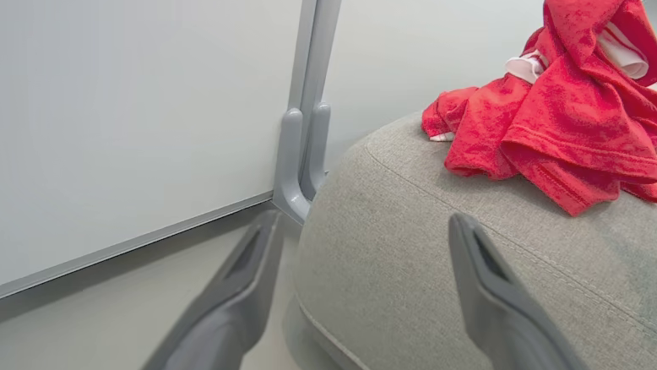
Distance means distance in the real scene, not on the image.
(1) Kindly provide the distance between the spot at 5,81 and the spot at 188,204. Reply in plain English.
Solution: 11.4 inches
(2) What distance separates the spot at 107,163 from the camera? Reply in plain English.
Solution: It's roughly 20.3 inches from the lens.
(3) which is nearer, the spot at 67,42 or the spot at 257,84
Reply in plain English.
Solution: It's the spot at 67,42.
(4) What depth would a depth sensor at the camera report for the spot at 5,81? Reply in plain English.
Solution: Close to 15.8 inches.
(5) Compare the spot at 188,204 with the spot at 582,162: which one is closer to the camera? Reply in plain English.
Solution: The spot at 582,162 is closest.
